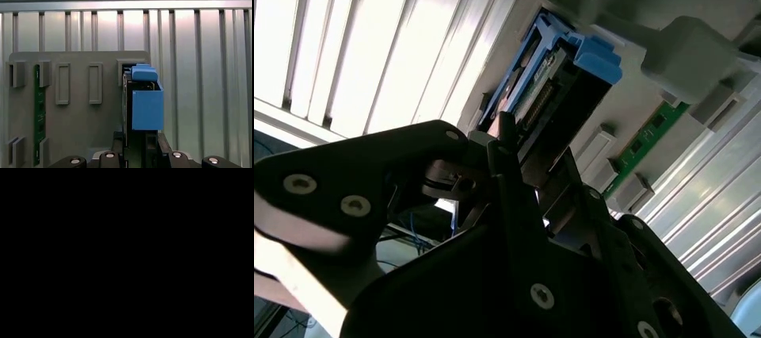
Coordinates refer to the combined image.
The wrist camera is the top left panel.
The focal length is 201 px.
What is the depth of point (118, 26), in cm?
30.5
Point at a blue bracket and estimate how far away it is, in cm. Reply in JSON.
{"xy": [146, 108], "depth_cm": 12.4}
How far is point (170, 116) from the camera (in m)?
0.305
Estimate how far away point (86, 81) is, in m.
0.290
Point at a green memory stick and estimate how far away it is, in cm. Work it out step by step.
Pixel: (39, 119)
Edges: (39, 65), (39, 164)
Apparent size = 164 − 65 = 99 px
True size ≈ 13.4 cm
Depth = focal length × true size / apparent size = 201 × 13.4 / 99 = 27.2 cm
